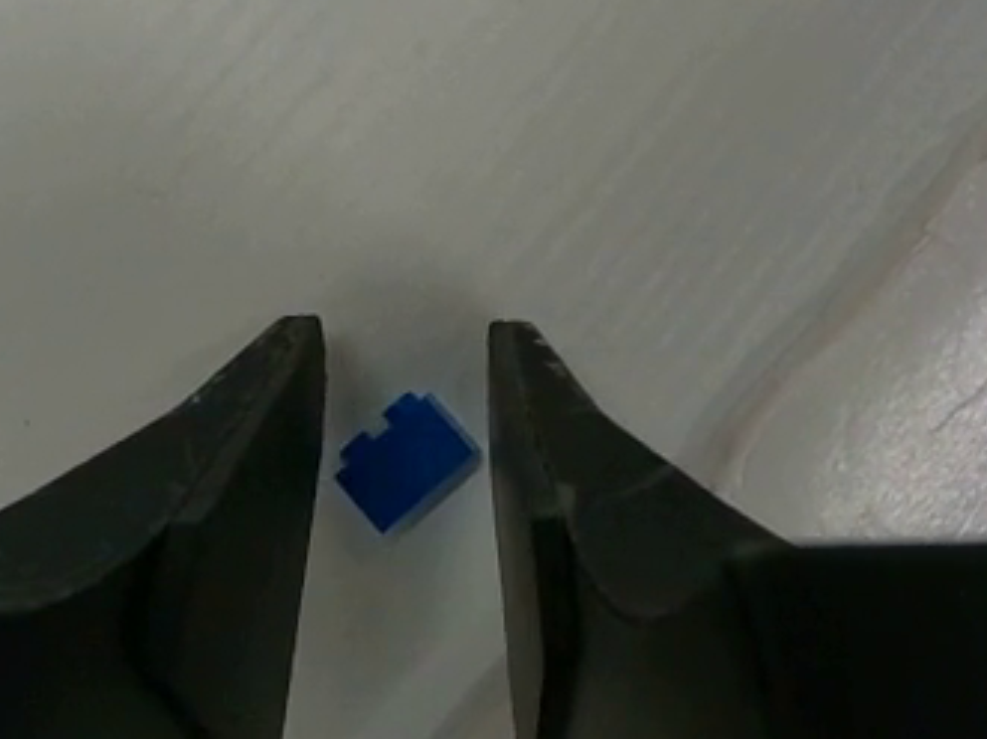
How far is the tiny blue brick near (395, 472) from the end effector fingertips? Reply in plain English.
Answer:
The separation between the fingertips and the tiny blue brick near (395, 472) measures 1.7 cm.
